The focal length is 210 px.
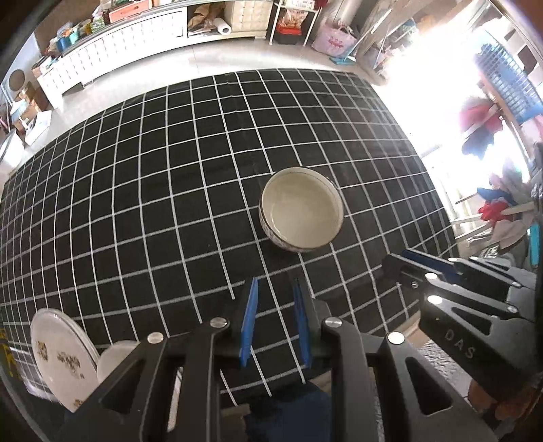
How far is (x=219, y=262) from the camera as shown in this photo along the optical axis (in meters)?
0.238

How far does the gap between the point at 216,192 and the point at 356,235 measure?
0.202 m

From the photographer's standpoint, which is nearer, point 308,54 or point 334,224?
point 334,224

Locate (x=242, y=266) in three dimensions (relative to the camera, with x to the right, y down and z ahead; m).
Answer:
(-0.039, 0.045, 0.242)

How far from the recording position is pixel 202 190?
0.258 meters

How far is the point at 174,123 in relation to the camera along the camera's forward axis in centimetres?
27.9

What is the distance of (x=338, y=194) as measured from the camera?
231 millimetres

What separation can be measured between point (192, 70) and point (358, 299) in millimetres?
1354

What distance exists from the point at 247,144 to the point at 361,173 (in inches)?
7.48

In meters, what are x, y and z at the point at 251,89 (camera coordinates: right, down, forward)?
(-0.044, -0.260, 0.328)

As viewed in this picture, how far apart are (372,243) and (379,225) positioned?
1.32 inches

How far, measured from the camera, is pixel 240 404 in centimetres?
18.8

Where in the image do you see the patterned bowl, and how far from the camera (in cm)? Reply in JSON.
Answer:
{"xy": [301, 210], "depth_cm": 22.4}

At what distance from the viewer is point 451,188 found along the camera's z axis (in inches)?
23.93

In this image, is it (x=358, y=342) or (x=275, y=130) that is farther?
(x=275, y=130)

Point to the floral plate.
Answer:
(58, 357)

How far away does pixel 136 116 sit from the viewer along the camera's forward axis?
270 millimetres

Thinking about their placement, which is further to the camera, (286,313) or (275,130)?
(275,130)

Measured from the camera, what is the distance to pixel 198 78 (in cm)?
31.7
